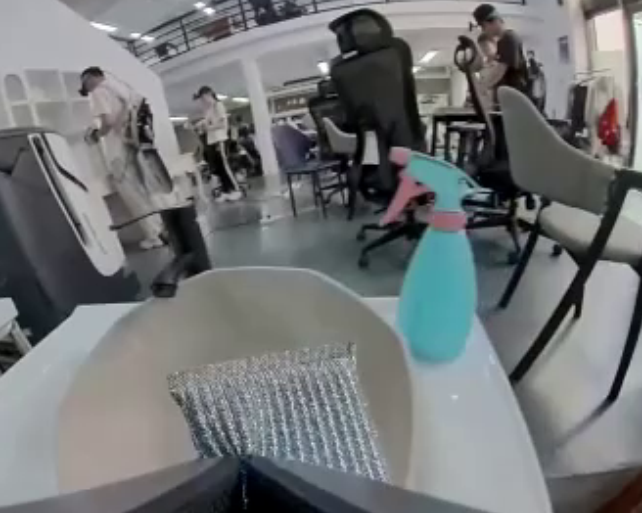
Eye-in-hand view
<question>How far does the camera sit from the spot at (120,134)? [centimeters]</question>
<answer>~203.1 cm</answer>
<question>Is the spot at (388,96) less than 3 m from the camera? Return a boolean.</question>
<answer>true</answer>
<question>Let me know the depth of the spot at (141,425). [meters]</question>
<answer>~0.234 m</answer>
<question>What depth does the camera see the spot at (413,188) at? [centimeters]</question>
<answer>~28.3 cm</answer>
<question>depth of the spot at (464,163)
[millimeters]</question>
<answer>~1470 mm</answer>
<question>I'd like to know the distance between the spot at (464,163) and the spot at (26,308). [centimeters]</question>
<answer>~210.4 cm</answer>
